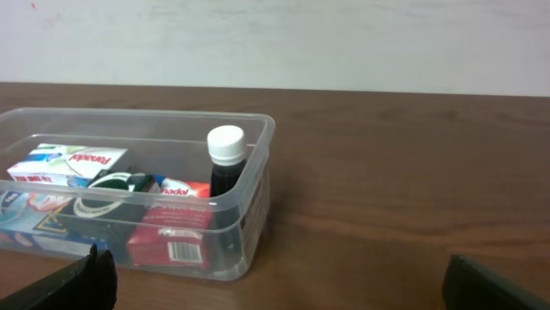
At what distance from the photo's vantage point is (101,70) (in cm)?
71.4

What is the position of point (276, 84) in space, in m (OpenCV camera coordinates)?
(0.003, -0.131, 0.617)

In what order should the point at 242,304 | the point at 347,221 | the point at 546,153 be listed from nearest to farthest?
1. the point at 242,304
2. the point at 347,221
3. the point at 546,153

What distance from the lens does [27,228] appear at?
0.988 ft

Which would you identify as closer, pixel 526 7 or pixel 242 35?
pixel 526 7

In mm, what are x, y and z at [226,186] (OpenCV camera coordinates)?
(-39, 26, 269)

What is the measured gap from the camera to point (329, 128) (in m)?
0.484

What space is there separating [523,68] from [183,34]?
1.851ft

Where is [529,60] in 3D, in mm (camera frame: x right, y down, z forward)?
(378, -140, 485)

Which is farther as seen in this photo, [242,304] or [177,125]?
[177,125]

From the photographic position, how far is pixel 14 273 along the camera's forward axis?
308 millimetres

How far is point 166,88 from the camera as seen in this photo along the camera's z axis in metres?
0.673

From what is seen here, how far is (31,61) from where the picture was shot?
0.760 metres

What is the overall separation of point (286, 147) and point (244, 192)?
212 mm

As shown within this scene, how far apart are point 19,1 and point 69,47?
0.120 metres

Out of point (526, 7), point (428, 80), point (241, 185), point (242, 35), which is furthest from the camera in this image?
point (242, 35)

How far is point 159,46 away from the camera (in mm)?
641

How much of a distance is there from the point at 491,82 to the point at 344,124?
25.0cm

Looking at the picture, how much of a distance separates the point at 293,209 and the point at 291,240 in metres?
0.044

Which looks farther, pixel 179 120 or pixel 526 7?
pixel 526 7

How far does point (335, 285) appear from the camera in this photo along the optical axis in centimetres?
26.9

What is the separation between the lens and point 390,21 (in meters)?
0.506

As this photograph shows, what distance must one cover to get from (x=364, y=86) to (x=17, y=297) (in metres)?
0.567
